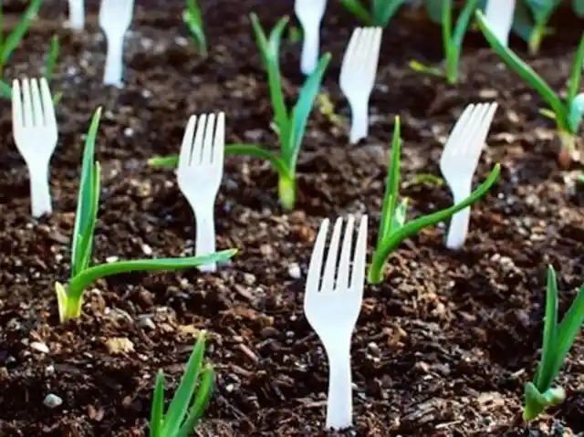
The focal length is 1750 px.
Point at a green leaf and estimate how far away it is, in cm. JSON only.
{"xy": [86, 202], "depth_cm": 84.6}
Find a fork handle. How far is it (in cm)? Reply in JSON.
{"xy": [339, 389], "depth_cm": 77.8}
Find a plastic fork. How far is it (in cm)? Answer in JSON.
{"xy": [337, 308], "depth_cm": 76.5}
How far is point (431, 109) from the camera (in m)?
1.096
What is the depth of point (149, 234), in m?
0.937
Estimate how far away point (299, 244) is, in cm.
93.3
